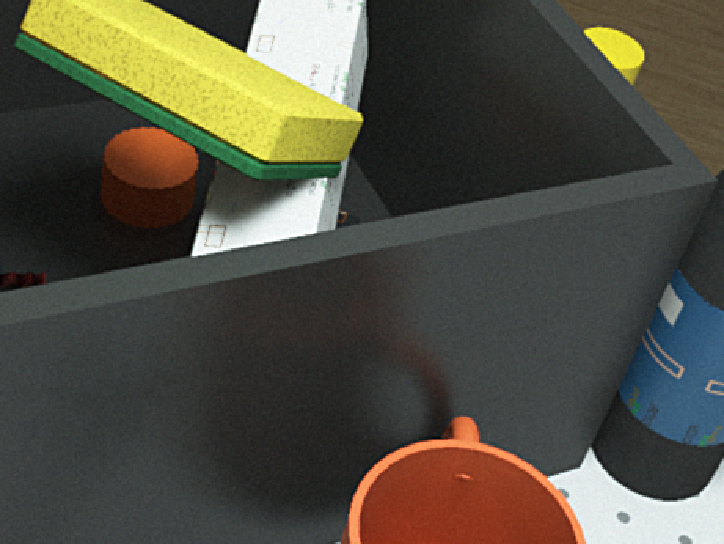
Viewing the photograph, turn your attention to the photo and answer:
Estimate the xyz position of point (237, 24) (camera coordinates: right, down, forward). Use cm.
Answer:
(-6.6, -13.1, 71.2)

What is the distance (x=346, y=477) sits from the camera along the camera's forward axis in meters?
0.509

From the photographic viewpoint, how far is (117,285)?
1.270 feet

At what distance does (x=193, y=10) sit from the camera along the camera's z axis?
692mm

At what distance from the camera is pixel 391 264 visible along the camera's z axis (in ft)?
1.401

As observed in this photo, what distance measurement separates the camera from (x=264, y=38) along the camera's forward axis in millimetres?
563

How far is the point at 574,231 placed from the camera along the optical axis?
1.508ft

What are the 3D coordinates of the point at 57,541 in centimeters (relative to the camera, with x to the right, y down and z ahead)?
(-10.1, 8.9, 45.4)

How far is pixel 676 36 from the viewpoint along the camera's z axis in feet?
8.558

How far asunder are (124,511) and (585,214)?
0.609 ft

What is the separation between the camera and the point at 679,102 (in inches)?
96.26

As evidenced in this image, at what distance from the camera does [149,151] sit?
0.647 meters

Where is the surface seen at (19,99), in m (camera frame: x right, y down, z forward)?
(-0.173, -0.087, 0.685)

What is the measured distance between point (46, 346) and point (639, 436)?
0.930ft
